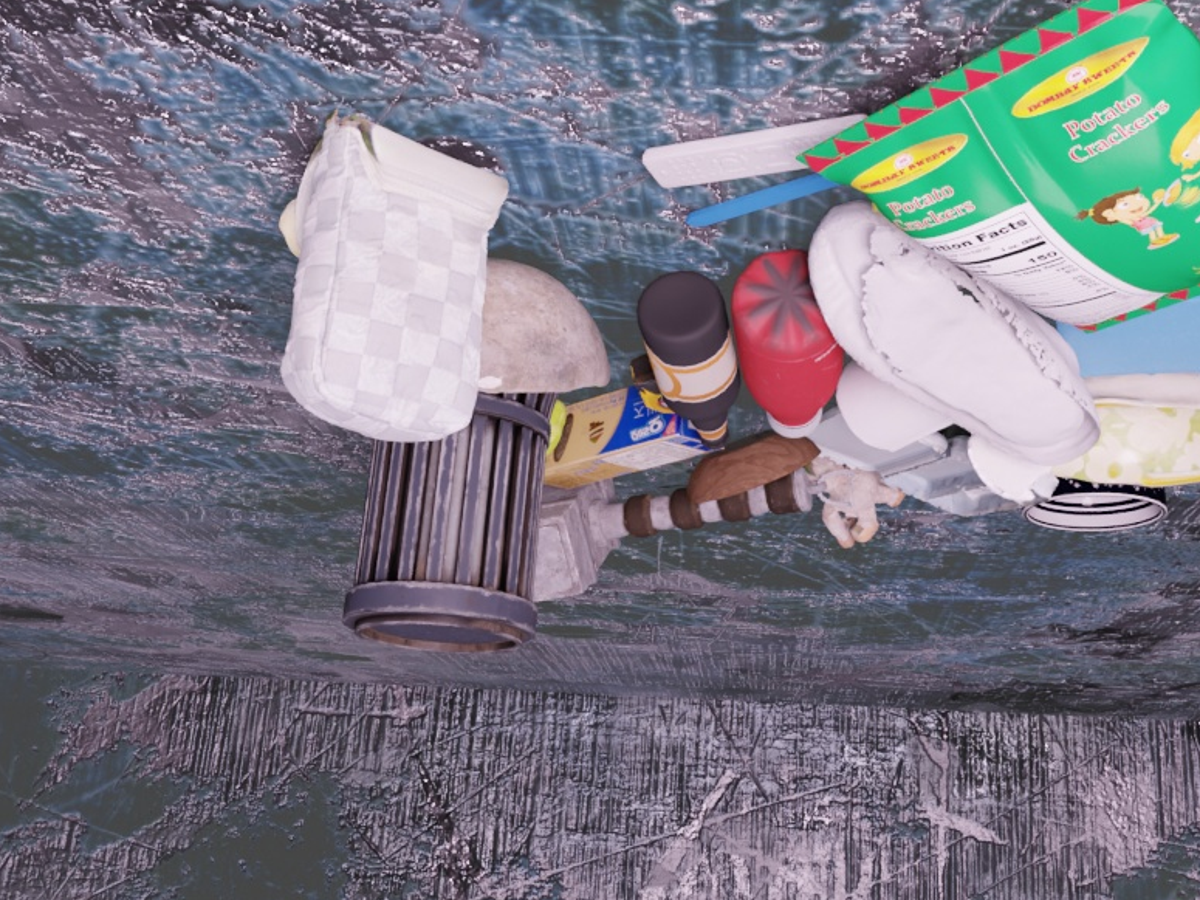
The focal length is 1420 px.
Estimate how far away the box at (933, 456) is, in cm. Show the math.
Edge pixels: (825, 412), (1028, 504)
True size parallel to the image plane ~ 18.5 cm
Size in pixels = sqrt((1028 - 825)**2 + (504 - 412)**2) = 223 px
Depth = focal length * true size / size in pixels = 1420 * 18.5 / 223 = 117.8 cm
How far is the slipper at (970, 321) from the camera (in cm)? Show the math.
Edge pixels: (810, 249), (1097, 436)
True size parallel to the image plane ~ 21.6 cm
Size in pixels = sqrt((1097 - 810)**2 + (436 - 249)**2) = 343 px
Depth = focal length * true size / size in pixels = 1420 * 21.6 / 343 = 89.4 cm
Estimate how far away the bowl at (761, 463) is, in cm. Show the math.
Edge pixels: (687, 491), (812, 442)
True size parallel to the image plane ~ 11.0 cm
Size in pixels = sqrt((812 - 687)**2 + (491 - 442)**2) = 134 px
Depth = focal length * true size / size in pixels = 1420 * 11.0 / 134 = 116.6 cm
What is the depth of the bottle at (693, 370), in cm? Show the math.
Edge pixels: (674, 271), (713, 448)
True size parallel to the image plane ~ 12.9 cm
Size in pixels = sqrt((713 - 674)**2 + (448 - 271)**2) = 181 px
Depth = focal length * true size / size in pixels = 1420 * 12.9 / 181 = 101.2 cm
